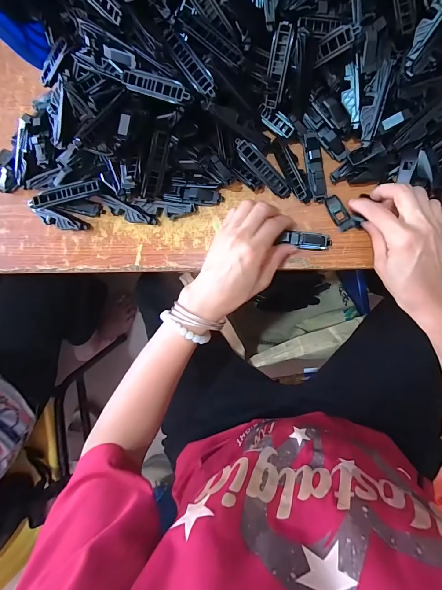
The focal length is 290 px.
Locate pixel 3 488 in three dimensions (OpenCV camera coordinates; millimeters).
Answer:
(-423, 370, 696)

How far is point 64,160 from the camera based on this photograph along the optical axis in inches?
13.77

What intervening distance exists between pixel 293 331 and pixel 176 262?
400 millimetres

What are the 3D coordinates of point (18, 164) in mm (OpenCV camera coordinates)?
(-249, -167, 373)

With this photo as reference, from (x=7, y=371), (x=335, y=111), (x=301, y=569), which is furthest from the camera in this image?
(x=7, y=371)

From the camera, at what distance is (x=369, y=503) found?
0.815 feet

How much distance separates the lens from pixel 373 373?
1.592 feet

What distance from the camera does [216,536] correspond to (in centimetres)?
23.8

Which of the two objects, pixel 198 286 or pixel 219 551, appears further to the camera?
pixel 198 286

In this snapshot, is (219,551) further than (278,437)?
No

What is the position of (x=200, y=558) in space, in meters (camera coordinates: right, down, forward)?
(-0.011, 0.173, 0.228)

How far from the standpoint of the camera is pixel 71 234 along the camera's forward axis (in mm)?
386

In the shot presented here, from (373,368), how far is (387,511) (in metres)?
0.278

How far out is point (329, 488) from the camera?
26.4 centimetres

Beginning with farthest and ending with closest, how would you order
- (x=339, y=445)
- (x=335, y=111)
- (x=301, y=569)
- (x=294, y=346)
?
(x=294, y=346) → (x=339, y=445) → (x=335, y=111) → (x=301, y=569)

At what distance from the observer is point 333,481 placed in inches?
10.63

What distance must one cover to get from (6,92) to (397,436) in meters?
0.754

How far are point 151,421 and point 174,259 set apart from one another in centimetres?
17.6

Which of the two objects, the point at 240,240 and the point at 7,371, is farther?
the point at 7,371

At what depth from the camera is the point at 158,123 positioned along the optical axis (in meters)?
0.303

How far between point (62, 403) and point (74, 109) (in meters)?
0.653

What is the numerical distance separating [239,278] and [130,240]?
165mm

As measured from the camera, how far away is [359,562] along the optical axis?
0.213m
